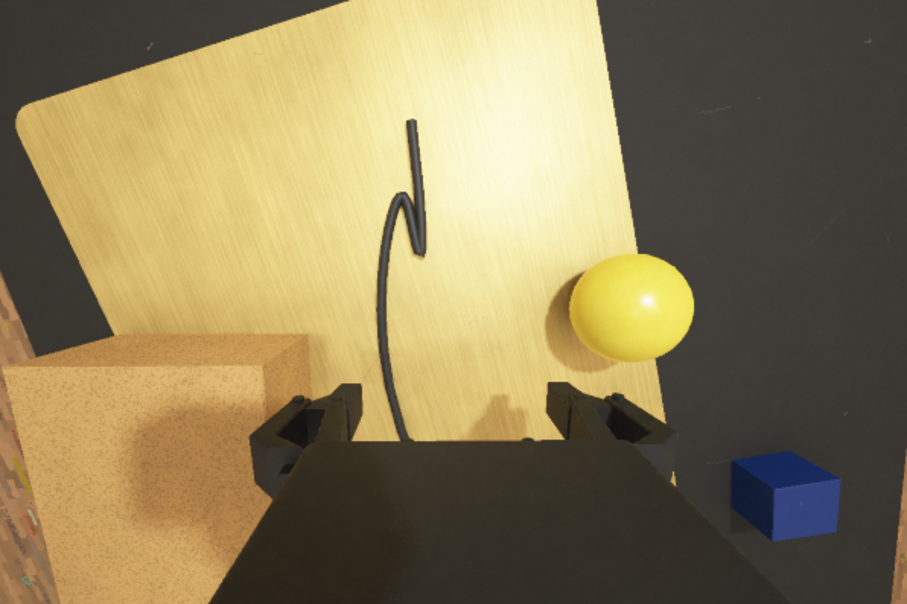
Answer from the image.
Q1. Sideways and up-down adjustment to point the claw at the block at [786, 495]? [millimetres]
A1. right by 197; down by 74

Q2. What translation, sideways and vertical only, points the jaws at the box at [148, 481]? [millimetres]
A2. left by 140; down by 37

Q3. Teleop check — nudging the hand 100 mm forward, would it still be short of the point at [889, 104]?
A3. no

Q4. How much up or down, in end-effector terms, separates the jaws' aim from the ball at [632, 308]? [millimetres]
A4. up by 41

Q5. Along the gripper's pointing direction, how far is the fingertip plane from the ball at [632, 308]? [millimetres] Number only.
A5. 8

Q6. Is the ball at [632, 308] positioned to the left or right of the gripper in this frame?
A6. right

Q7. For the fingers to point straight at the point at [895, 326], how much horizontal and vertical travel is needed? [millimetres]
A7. right by 278; up by 19

